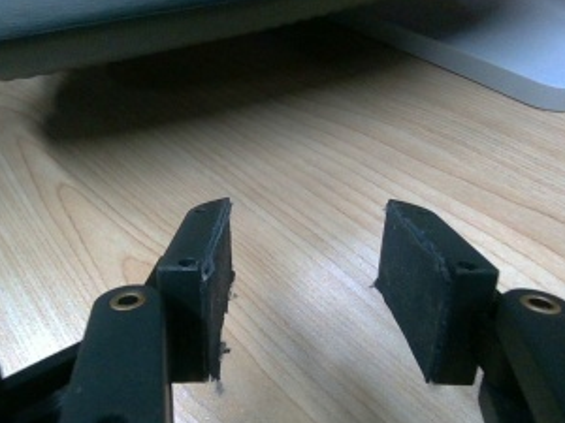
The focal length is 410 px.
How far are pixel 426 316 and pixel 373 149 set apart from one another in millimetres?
120

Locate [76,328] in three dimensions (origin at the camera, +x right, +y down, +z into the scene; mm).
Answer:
(-75, 42, 145)

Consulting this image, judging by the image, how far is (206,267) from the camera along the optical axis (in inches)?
2.90

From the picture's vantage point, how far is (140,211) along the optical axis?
0.176 meters

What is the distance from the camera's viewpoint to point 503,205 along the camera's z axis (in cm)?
16.6

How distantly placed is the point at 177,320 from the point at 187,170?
0.409 feet

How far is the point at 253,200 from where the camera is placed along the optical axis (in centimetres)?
17.6

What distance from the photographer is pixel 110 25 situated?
13.7cm

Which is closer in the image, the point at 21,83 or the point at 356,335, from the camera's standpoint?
the point at 356,335

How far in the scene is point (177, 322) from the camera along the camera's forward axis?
74 mm

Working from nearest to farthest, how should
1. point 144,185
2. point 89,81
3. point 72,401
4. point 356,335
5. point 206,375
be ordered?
point 72,401
point 206,375
point 356,335
point 144,185
point 89,81

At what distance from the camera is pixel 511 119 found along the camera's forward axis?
0.194m

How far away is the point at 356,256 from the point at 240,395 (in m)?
0.065

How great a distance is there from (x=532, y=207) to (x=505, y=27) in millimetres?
114

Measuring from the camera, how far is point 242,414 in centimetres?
12.5

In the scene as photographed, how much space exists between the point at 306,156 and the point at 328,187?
0.82 inches

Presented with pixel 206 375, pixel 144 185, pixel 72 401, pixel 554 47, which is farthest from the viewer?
pixel 554 47

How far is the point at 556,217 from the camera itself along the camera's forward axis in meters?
0.161

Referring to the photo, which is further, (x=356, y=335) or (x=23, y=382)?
(x=356, y=335)

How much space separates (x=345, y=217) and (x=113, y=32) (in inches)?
4.33

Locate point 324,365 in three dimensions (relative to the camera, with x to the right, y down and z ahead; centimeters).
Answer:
(1.4, 5.0, 13.2)

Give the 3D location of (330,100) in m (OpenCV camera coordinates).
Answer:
(0.025, -0.057, 0.213)

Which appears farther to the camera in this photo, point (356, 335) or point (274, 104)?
point (274, 104)
